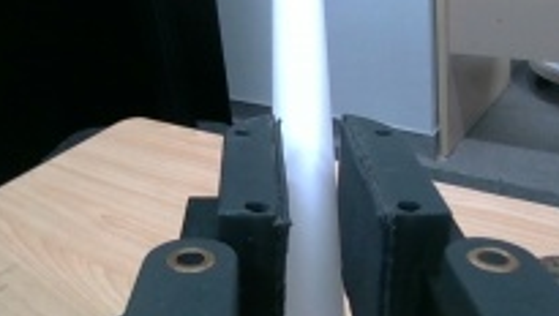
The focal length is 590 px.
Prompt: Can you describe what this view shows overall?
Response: Two dark gripper jaws reach in from the bottom of the view, with a long, pale cylindrical object standing upright between them. Behind them is a light wood-grain tabletop, with a very dark area at the upper left. Further back there are pale panels and a grey floor.

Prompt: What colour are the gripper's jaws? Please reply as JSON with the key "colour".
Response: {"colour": "black"}

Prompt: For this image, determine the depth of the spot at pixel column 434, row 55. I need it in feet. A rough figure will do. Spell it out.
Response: Five feet.

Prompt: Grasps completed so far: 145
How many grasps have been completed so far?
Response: So far, 145 grasps have been completed.

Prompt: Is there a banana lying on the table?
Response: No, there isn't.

